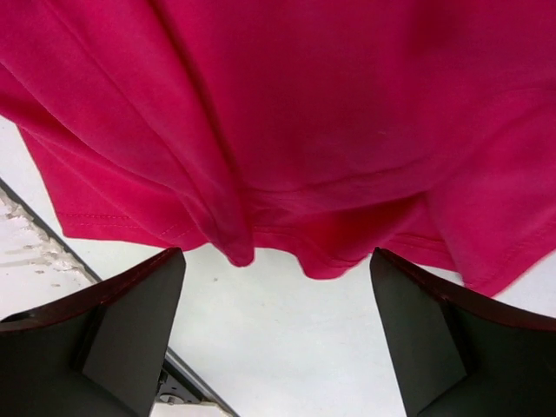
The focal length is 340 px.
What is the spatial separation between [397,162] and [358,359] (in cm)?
21.3

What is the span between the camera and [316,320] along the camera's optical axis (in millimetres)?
258

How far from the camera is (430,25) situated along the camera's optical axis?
0.11 meters

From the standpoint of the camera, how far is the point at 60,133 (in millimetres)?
151

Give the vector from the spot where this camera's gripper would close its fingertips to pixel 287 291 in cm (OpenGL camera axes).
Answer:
(0.8, -3.8, -8.9)

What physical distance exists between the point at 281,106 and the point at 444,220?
0.10 m

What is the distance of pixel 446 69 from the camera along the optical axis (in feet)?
0.40

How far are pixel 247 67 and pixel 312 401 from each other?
366 mm

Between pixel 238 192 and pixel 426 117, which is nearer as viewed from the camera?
pixel 426 117

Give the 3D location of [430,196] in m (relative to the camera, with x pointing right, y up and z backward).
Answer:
(0.071, 0.005, -0.157)

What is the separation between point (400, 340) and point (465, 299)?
0.105 feet

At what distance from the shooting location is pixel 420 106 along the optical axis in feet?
0.42

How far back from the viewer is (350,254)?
176mm

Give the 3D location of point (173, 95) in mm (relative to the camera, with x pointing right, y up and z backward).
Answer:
(-38, 41, -126)

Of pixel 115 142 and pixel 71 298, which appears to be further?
pixel 115 142

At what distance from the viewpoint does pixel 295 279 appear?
22.7cm

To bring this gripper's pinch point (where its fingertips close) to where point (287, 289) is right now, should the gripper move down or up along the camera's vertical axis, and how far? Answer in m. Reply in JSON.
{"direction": "down", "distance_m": 0.036}

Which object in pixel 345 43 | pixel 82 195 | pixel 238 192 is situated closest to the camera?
pixel 345 43

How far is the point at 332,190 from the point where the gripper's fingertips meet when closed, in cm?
3.8

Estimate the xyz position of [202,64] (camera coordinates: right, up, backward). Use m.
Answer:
(-0.026, 0.052, -0.125)

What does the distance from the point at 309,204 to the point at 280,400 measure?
31.1 centimetres

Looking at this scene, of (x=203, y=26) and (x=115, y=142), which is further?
(x=115, y=142)

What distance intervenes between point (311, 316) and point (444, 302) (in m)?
0.18

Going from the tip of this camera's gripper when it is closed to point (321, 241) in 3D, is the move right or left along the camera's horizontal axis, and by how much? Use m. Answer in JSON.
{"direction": "right", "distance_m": 0.024}

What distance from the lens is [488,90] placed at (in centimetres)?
12.4

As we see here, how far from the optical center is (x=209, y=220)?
16.2 centimetres

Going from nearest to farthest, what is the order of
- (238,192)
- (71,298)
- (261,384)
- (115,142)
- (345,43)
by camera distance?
(71,298) < (345,43) < (115,142) < (238,192) < (261,384)
